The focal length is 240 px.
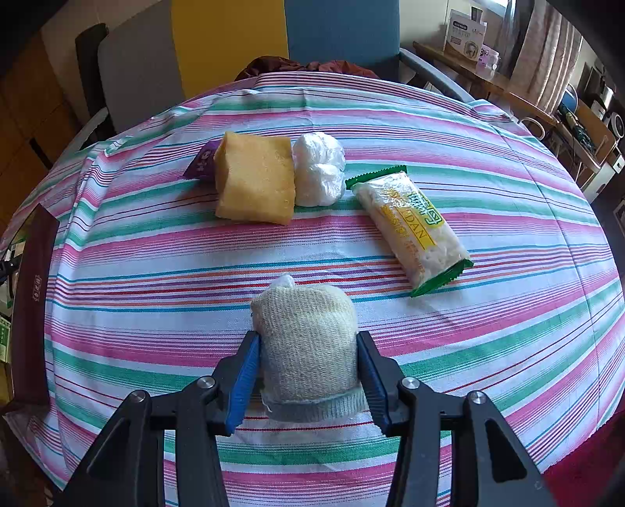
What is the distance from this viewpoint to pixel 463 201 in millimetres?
191

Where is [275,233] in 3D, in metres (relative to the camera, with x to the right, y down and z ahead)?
(-0.024, -0.030, 0.181)

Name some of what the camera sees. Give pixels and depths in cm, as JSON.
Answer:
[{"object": "striped cloth", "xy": [156, 253], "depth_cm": 17.5}, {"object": "white bag", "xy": [318, 167], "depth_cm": 17.1}, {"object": "purple sachet", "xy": [201, 164], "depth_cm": 18.7}]

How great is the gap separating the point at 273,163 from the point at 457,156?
8.76 inches

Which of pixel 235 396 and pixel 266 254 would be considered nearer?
pixel 235 396

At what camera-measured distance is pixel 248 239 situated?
0.179 meters

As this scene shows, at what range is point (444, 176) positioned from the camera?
207mm

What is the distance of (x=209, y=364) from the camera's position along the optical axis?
0.137 m

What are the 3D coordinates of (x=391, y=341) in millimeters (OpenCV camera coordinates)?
(53, 44, 142)

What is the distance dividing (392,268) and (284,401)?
11.6cm

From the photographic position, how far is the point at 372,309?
0.500 feet

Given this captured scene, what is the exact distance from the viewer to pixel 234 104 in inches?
9.73

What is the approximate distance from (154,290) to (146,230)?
6.7cm

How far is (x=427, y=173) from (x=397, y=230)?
0.106 m

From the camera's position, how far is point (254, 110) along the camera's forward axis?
0.839ft

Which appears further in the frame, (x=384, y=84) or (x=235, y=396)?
(x=384, y=84)

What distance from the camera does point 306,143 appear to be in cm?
17.0

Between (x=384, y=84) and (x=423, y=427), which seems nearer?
(x=423, y=427)
